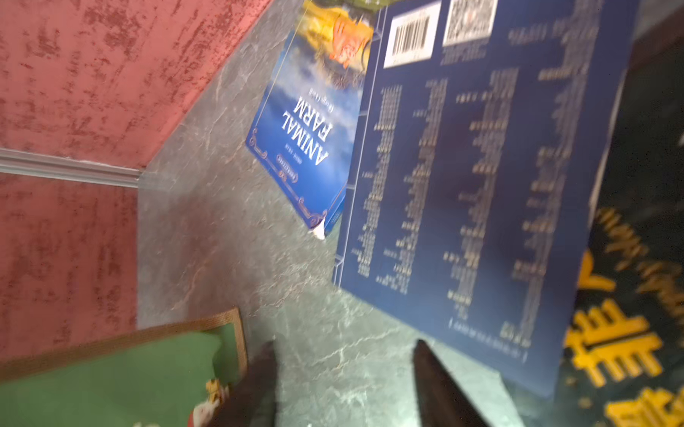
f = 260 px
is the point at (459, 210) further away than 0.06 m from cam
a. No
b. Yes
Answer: b
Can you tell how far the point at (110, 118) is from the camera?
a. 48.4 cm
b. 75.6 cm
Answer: a
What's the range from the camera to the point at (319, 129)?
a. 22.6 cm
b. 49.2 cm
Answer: a
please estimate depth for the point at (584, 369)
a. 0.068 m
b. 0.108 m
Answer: b
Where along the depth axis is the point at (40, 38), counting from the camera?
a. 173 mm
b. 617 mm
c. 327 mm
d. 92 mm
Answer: c
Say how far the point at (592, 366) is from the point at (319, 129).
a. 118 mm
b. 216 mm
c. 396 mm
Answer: b
